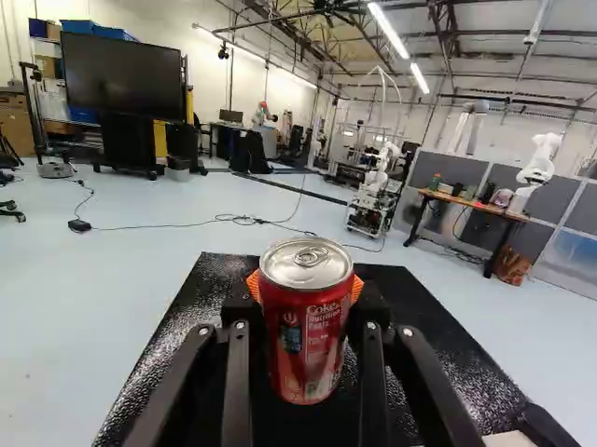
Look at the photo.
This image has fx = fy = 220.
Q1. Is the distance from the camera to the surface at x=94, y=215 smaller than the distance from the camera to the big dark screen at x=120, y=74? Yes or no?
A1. Yes.

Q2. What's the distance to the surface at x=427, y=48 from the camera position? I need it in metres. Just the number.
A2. 6.203

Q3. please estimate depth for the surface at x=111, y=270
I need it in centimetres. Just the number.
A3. 149.2

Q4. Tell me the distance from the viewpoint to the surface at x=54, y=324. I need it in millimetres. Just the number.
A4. 1046

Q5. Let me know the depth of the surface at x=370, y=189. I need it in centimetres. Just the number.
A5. 277.1

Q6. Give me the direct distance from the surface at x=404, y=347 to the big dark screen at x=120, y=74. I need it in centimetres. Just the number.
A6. 430.9

